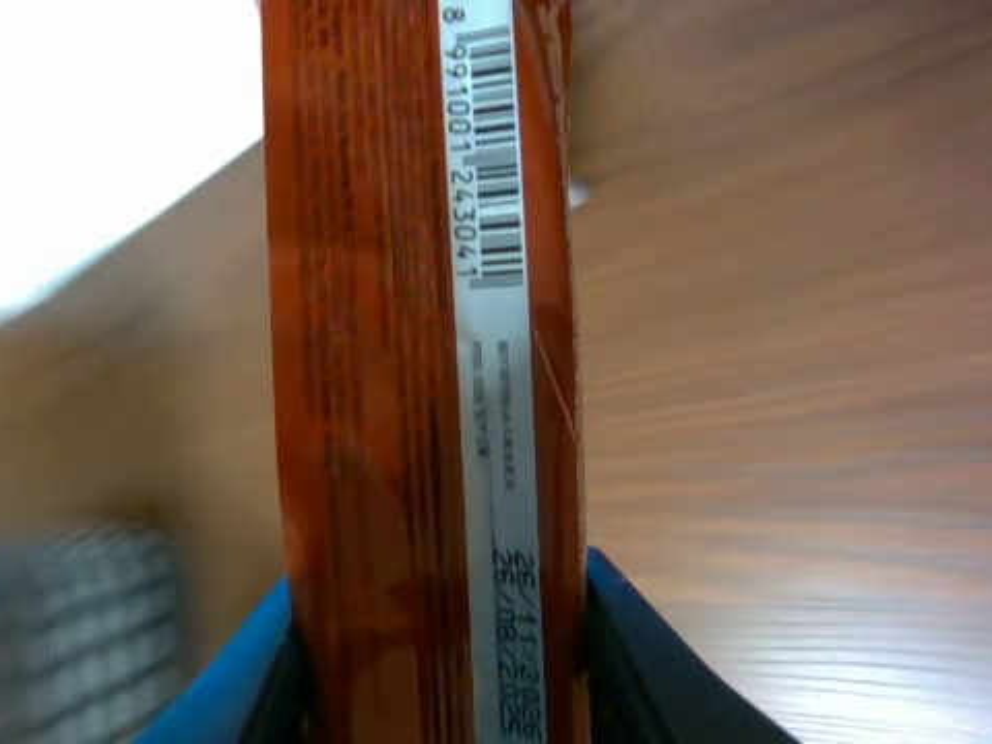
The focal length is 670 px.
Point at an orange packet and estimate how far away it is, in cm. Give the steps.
Location: (414, 85)
Endpoints: (275, 375), (575, 367)
Apparent size = sqrt((575 - 275)**2 + (375 - 367)**2) = 300 px
True size ~ 3.3 cm
Depth = focal length * true size / apparent size = 670 * 3.3 / 300 = 7.4 cm
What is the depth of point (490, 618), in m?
0.072
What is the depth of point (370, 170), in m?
0.074
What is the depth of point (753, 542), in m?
0.297
